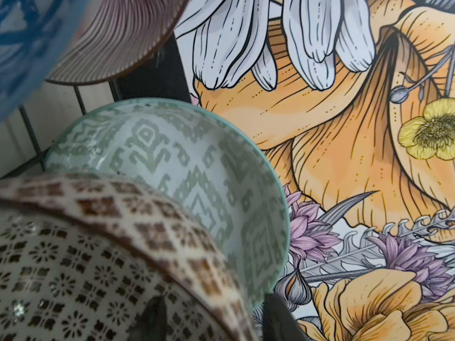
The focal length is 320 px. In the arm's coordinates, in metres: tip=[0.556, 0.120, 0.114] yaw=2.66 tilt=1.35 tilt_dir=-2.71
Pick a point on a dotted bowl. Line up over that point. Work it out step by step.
Dotted bowl: pixel (15, 273)
Where the gripper would land: (8, 308)
Error right in the image ~ -0.002 m
Error up in the image ~ 0.011 m
Image right, in the arm's axes = (cos(yaw), sin(yaw)) = (cos(2.66), sin(2.66)) = (-0.886, 0.463)
Image up, in the arm's axes = (-sin(yaw), cos(yaw)) = (-0.463, -0.886)
Move = error right * image right + error up * image up = -0.002 * (-0.886, 0.463) + 0.011 * (-0.463, -0.886) = (-0.003, -0.011) m
New position = tip + move = (0.556, 0.120) + (-0.003, -0.011) = (0.553, 0.109) m
Length of the move = sqrt((-0.003)**2 + (-0.011)**2) = 0.011 m
Lined up already (within 0.02 m)? 0.011 < 0.02, so yes
